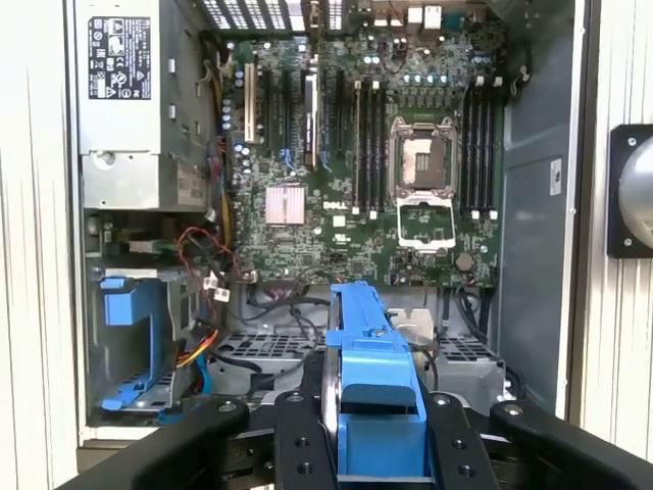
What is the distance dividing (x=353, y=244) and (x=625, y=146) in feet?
1.14

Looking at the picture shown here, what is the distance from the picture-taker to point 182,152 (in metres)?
0.37

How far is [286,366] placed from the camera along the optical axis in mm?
402

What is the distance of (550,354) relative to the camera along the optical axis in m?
0.34

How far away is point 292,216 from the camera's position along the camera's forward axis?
466 millimetres

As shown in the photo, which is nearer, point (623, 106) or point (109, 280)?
point (109, 280)

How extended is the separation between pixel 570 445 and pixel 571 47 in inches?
13.14

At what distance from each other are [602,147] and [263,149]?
1.343ft

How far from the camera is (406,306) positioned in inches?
19.28

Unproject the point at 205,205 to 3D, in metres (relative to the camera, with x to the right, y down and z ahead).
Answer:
(-0.132, -0.050, 0.443)

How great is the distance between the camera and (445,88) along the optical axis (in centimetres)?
45.8

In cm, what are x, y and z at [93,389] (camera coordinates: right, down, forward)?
(-20.3, 12.1, 34.9)

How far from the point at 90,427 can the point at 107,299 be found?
107 millimetres

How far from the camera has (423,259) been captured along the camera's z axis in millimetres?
474

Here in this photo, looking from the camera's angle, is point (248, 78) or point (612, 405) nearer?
point (248, 78)

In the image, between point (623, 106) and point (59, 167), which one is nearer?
point (59, 167)

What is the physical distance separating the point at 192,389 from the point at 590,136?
0.40m

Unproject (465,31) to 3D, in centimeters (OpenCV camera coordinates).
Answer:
(15.8, -24.8, 45.3)

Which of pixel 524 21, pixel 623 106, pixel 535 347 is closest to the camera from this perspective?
pixel 535 347

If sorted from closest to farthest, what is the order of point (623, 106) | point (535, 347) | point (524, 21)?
point (535, 347), point (524, 21), point (623, 106)

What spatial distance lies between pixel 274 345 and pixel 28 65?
1.458 ft

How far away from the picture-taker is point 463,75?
0.46 m

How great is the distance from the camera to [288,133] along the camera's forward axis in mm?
461
